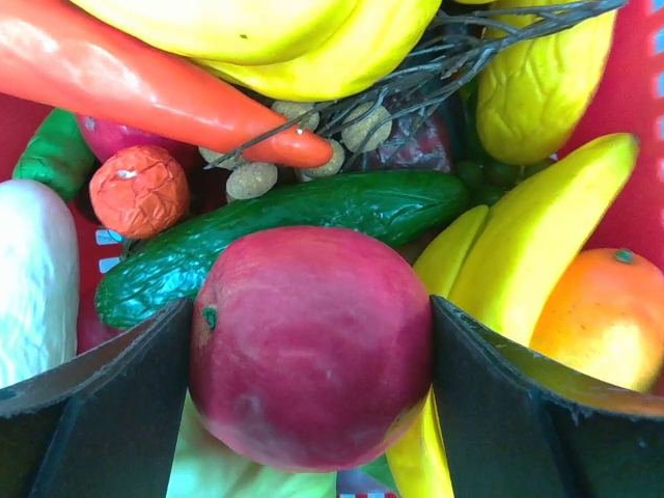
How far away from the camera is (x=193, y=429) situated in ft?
0.462

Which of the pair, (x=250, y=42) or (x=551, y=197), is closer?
(x=250, y=42)

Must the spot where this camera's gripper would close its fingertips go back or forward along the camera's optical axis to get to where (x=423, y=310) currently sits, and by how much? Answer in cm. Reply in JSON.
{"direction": "back", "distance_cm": 1.9}

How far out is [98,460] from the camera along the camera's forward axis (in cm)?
7.9

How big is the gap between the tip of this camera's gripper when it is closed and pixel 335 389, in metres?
0.042

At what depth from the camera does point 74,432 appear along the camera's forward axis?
0.071m

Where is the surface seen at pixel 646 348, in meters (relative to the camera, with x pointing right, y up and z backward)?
(0.107, -0.034, -0.155)

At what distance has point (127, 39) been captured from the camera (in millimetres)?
155

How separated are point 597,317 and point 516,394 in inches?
3.74

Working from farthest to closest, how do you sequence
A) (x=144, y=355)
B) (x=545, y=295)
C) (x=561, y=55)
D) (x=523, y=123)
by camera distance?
(x=523, y=123), (x=561, y=55), (x=545, y=295), (x=144, y=355)

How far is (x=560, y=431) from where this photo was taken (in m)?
0.068

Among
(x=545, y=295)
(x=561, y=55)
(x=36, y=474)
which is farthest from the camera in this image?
(x=561, y=55)

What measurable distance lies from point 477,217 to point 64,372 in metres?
0.156

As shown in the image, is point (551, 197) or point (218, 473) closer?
point (218, 473)

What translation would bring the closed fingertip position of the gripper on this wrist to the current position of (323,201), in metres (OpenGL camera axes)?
(0.003, 0.039, -0.042)

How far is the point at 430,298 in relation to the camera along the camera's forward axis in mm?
144

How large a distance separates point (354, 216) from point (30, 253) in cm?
12.7

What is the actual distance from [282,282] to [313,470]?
5.1 centimetres

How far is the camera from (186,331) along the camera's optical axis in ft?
0.433

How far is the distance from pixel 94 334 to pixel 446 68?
0.185 meters

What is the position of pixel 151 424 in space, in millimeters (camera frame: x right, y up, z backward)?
(-43, -42, -105)

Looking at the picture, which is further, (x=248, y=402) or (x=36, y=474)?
(x=248, y=402)

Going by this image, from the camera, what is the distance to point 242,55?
0.460 feet

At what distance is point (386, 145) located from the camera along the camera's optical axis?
0.679 feet

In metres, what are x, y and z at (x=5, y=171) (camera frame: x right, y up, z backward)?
(-0.155, 0.037, -0.206)

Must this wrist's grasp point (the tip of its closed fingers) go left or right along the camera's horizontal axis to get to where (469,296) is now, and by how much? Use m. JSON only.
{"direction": "right", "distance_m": 0.055}

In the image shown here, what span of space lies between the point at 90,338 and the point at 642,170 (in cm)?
23.8
